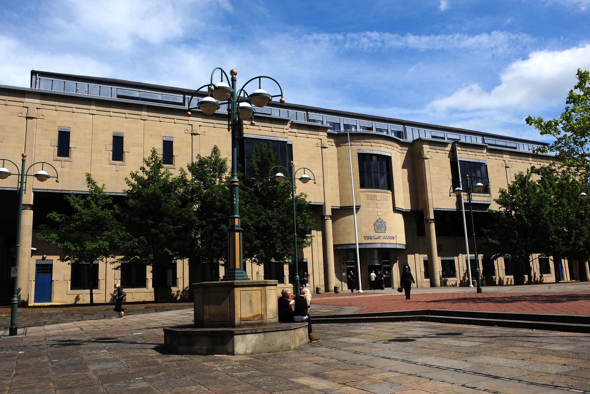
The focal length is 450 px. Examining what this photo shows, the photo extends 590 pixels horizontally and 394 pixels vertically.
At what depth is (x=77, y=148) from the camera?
105ft

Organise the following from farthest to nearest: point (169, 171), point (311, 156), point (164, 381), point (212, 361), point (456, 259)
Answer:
point (456, 259) → point (311, 156) → point (169, 171) → point (212, 361) → point (164, 381)

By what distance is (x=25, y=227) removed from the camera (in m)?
29.5

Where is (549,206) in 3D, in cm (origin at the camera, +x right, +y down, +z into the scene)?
(2481, 97, 4375)

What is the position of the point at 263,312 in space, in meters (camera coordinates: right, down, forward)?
(-0.75, 2.71, 10.53)

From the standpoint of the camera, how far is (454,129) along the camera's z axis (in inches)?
2638

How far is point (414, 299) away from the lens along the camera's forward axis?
22422 mm

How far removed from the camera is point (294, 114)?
174 feet

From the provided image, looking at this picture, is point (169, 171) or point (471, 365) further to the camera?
point (169, 171)

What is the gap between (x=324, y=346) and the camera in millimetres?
10648

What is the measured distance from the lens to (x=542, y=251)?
4422 centimetres

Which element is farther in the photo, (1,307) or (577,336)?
(1,307)

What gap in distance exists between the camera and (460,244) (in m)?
49.0

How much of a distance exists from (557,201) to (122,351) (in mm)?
46198

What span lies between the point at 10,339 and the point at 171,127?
23.0 m

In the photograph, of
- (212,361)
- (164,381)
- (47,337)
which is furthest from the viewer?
(47,337)

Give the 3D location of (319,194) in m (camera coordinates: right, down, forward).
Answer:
(2.16, -0.24, 40.06)

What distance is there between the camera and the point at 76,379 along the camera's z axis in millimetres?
7664

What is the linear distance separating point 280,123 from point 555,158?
1383 inches

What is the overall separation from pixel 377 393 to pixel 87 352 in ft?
25.9

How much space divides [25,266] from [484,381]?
1177 inches

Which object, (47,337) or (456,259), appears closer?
(47,337)

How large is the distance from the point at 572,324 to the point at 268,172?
24.1 meters
